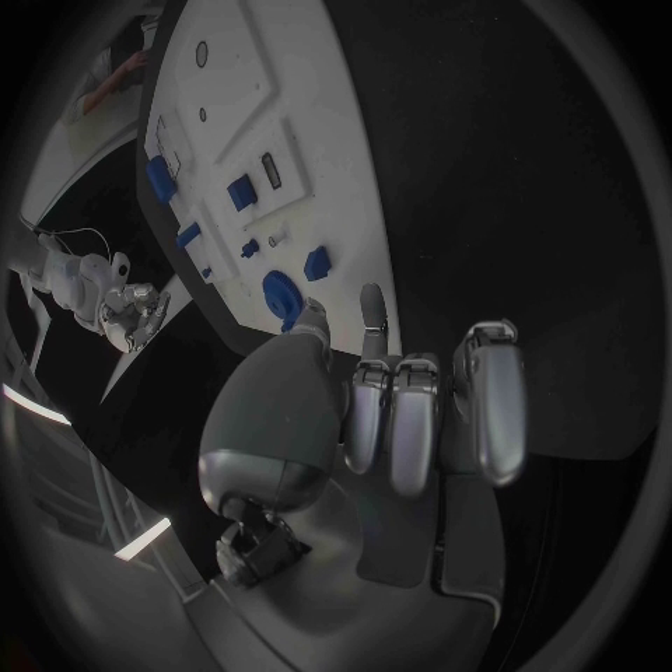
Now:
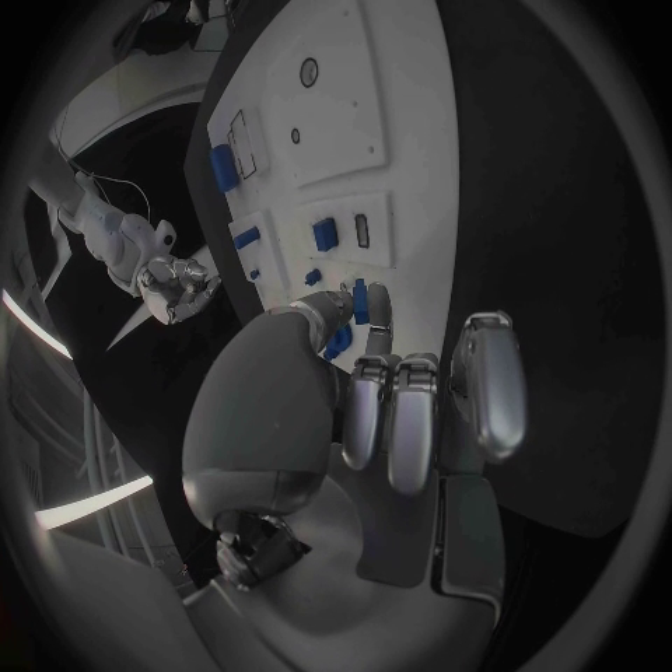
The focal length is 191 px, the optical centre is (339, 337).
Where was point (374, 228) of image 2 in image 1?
[280, 162]
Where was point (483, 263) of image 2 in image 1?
[404, 141]
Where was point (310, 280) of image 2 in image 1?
[246, 252]
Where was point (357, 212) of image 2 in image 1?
[262, 153]
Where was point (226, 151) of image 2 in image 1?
[160, 162]
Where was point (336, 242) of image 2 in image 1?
[255, 197]
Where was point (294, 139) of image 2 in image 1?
[202, 118]
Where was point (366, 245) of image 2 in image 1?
[279, 184]
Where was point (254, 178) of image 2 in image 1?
[184, 175]
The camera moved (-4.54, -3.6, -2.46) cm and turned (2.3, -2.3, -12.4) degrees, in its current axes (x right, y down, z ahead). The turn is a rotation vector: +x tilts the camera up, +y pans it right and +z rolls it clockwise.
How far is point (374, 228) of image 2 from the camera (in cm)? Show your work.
In image 1: (280, 162)
Lens distortion: too large to triangulate
Estimated depth ≈ 14.7 cm
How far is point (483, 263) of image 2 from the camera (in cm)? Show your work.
In image 1: (404, 141)
Lens distortion: too large to triangulate
Estimated depth ≈ 11.3 cm
